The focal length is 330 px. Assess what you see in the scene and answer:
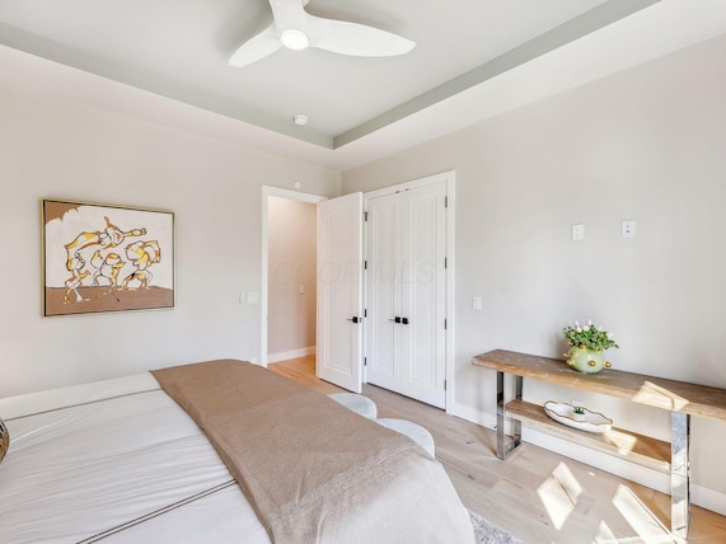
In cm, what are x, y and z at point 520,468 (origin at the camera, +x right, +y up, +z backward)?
(106, -133, -225)

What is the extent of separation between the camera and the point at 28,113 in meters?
2.24

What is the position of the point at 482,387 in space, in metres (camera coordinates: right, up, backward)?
(1.02, -0.99, -2.84)

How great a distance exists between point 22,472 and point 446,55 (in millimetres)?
2925

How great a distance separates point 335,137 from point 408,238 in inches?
52.9

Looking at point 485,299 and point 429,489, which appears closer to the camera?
point 429,489

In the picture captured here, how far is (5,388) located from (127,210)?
4.84ft

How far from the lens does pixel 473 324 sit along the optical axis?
2901 millimetres

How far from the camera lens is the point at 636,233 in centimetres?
212

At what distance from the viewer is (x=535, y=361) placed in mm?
2364

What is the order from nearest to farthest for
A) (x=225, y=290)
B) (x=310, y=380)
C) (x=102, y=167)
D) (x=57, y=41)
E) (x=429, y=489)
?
(x=429, y=489)
(x=57, y=41)
(x=102, y=167)
(x=225, y=290)
(x=310, y=380)

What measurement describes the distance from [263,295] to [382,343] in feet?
4.63

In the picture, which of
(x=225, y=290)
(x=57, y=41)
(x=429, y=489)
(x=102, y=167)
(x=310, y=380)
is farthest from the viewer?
(x=310, y=380)

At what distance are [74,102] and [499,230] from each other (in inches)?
137

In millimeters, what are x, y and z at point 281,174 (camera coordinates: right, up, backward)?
(-924, 1096, -3648)

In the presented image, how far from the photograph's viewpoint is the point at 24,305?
223 cm

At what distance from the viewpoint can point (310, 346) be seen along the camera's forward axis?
5.34m

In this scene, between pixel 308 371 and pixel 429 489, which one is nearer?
pixel 429 489

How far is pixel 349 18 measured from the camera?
190 centimetres

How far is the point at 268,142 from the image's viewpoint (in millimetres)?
3247

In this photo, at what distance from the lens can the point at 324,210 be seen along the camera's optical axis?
3.98m

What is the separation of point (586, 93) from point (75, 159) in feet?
12.3

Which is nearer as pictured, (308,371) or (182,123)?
(182,123)
